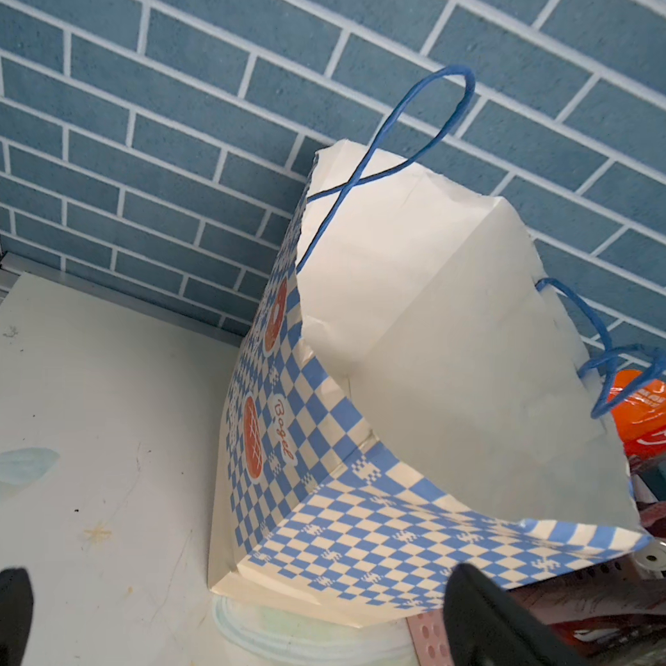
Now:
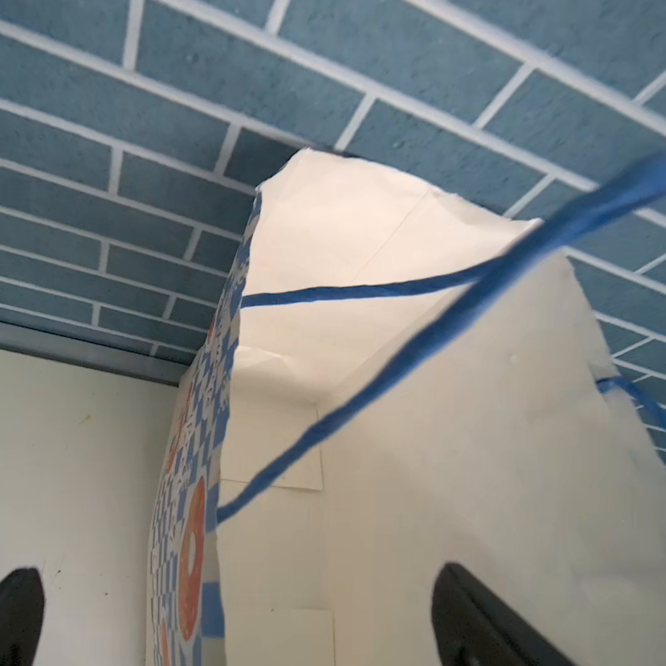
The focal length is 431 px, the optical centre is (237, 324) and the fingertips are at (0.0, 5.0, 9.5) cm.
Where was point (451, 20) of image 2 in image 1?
[433, 70]
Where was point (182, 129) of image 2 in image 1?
[267, 137]
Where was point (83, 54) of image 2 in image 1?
[215, 89]
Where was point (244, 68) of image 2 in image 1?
[310, 98]
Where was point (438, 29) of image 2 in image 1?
[427, 75]
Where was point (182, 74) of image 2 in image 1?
[272, 101]
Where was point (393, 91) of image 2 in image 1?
[401, 113]
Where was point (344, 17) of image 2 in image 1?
[370, 68]
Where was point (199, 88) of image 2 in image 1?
[281, 110]
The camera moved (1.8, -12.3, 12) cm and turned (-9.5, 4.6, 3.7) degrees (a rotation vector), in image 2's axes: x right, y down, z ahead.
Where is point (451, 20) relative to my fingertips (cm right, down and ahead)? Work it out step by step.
Same point in image 1: (433, 70)
Lens distortion: small, but non-square pixels can throw off triangulation
Depth by eye ≈ 20.1 cm
Right of the camera ≈ 10.0 cm
Down from the camera ≈ -13.3 cm
From the fingertips = (right, down, depth) − fingertips = (10.0, -13.3, 20.1) − (0.0, 5.0, 9.5) = (10.0, -18.3, 10.6) cm
Between the fingers? no
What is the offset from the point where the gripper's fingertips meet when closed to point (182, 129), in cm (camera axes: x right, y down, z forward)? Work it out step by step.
Same point in image 1: (267, 137)
Lens distortion: small, but non-square pixels can throw off triangulation
Depth by eye ≈ 25.4 cm
Right of the camera ≈ -3.2 cm
Down from the camera ≈ -10.8 cm
From the fingertips = (right, down, depth) − fingertips = (-3.2, -10.8, 25.4) − (0.0, 5.0, 9.5) = (-3.2, -15.8, 15.9) cm
Between the fingers? no
